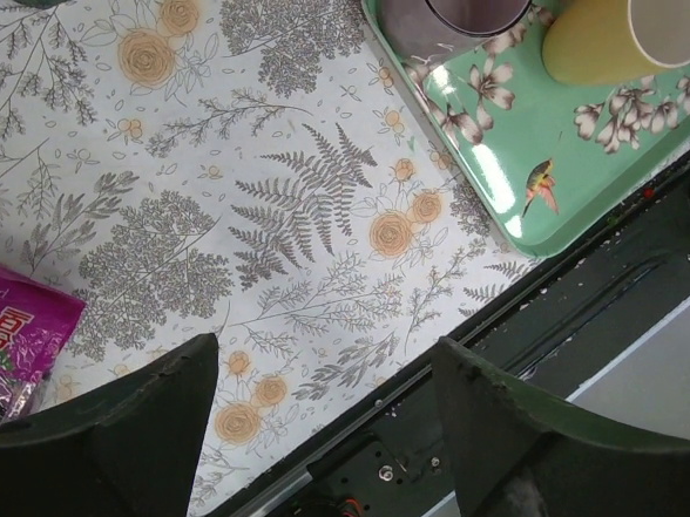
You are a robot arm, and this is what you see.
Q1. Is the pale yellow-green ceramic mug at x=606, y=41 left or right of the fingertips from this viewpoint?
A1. right

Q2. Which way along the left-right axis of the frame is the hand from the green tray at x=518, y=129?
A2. left

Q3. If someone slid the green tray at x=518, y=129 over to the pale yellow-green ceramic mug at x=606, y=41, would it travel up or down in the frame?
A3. up

